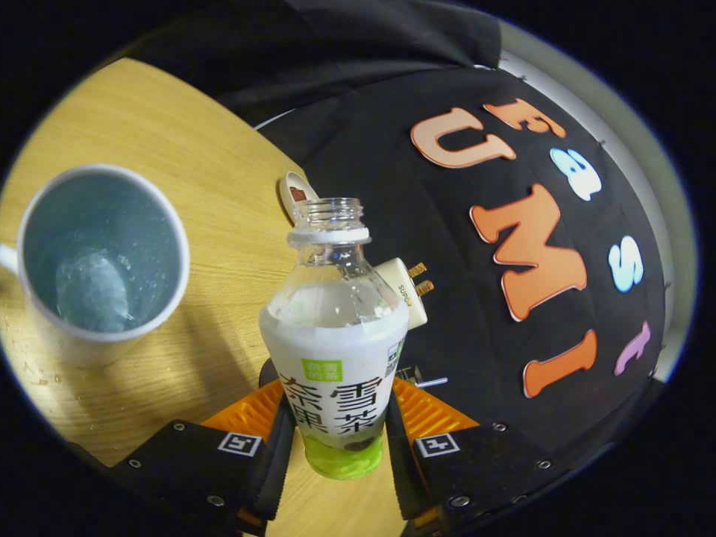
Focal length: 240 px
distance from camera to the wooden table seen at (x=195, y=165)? About 230 mm
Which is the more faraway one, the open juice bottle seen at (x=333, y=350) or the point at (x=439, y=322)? The point at (x=439, y=322)
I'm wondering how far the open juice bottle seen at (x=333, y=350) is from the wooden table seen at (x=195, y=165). About 311 mm
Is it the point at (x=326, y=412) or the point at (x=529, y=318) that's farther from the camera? The point at (x=529, y=318)
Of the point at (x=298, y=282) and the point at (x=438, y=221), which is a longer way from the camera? The point at (x=438, y=221)
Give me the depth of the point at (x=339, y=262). About 84 mm
